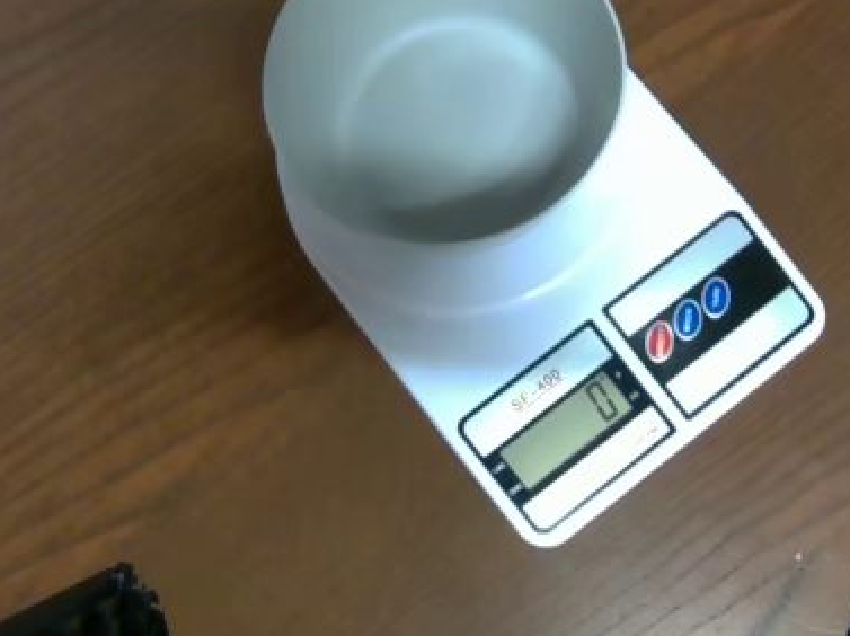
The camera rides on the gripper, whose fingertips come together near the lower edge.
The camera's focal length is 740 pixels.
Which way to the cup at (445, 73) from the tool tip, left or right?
Left.
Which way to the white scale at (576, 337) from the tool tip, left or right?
Right.
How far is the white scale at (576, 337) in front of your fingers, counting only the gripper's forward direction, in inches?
About 7.5 inches.
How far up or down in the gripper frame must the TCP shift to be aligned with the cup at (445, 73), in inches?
It's 1.9 inches up.
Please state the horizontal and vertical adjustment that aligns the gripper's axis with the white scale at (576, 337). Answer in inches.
It's 1.1 inches right and 1.7 inches down.
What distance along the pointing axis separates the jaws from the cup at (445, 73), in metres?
The cup at (445, 73) is 0.233 metres ahead.
